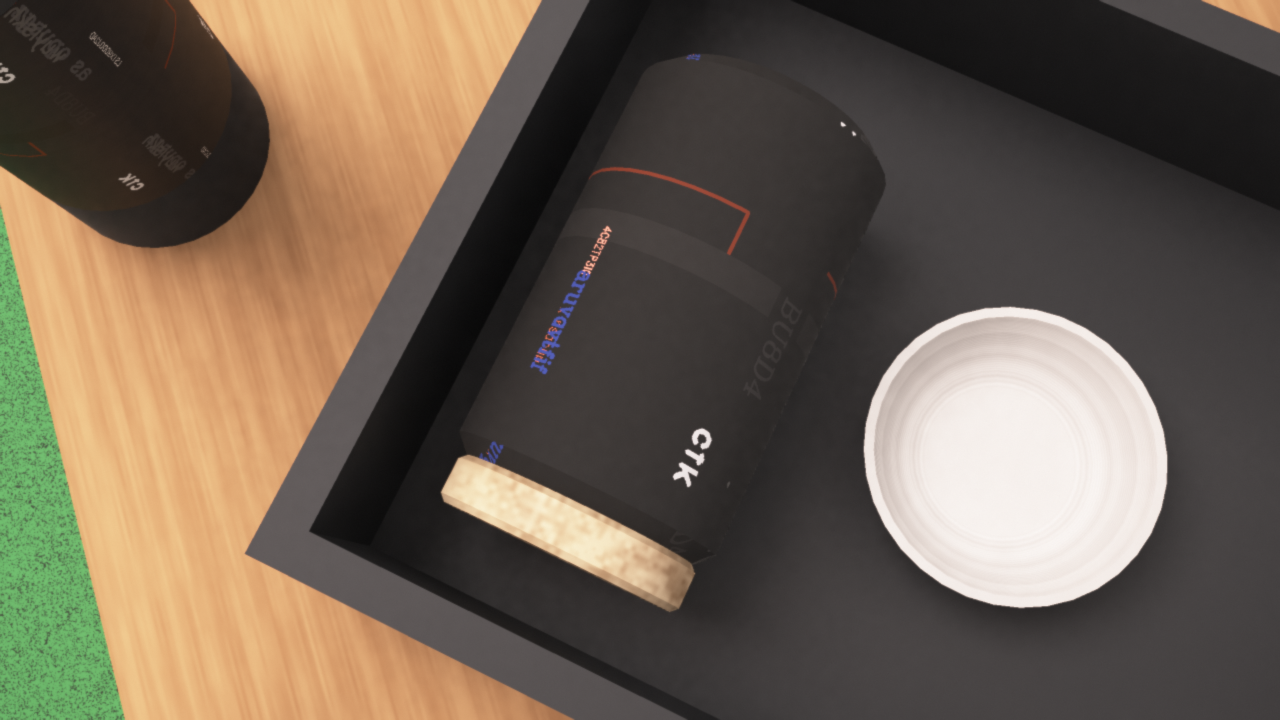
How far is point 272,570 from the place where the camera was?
0.400m

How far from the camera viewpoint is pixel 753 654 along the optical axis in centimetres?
39.0

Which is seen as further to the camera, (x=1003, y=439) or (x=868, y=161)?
(x=1003, y=439)

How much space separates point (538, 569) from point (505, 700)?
0.139 ft

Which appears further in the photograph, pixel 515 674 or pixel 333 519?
pixel 333 519

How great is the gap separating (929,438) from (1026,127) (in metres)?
0.116

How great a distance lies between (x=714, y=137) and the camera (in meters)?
0.338

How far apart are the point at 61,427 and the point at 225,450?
0.056 metres

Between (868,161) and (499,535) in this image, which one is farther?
(499,535)

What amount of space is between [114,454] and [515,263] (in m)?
0.148

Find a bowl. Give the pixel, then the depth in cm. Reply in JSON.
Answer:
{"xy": [1015, 457], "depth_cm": 39.8}

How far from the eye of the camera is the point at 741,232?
13.13 inches

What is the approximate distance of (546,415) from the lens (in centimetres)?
32.6

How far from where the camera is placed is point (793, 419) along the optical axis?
1.330 feet

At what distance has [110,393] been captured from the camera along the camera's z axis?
41.3 cm

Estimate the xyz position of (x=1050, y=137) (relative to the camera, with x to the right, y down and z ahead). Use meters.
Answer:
(0.142, -0.077, 0.425)

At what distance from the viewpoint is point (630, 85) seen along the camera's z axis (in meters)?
0.430

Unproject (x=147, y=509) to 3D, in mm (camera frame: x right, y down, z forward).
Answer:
(-163, 49, 405)
